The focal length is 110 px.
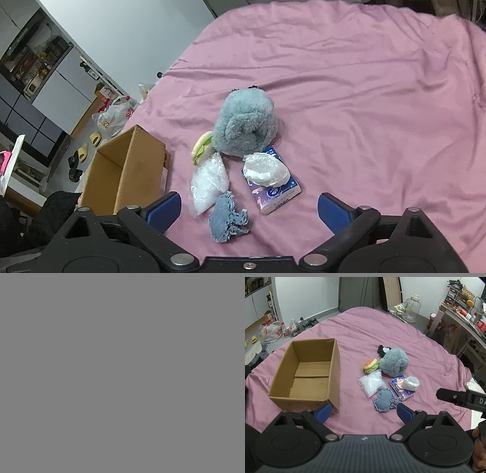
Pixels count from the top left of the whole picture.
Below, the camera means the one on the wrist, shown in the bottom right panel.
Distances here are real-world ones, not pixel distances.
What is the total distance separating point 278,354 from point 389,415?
1.576 feet

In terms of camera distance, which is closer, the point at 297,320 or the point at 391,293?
the point at 391,293

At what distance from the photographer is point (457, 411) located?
11.73 inches

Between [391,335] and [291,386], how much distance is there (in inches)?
18.80

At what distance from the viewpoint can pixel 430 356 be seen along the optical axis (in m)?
0.456

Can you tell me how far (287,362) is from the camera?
273 millimetres

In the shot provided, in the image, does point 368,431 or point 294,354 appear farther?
point 294,354

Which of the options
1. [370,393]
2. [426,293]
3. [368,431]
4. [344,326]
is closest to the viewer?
[368,431]

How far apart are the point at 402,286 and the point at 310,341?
3.564ft

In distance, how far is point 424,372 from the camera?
0.386m

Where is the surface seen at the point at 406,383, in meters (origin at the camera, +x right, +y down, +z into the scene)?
(0.111, 0.015, 0.282)

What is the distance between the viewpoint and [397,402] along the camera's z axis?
277 millimetres

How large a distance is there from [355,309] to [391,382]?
0.571 metres

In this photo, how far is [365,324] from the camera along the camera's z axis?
0.528 metres

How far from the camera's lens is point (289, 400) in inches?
7.40

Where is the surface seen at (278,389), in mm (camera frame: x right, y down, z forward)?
(-217, 31, 223)

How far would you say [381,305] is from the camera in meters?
0.759

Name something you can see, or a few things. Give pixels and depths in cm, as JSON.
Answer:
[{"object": "box", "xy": [307, 373], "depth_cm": 33.1}, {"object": "bed", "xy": [359, 327], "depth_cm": 50.9}]
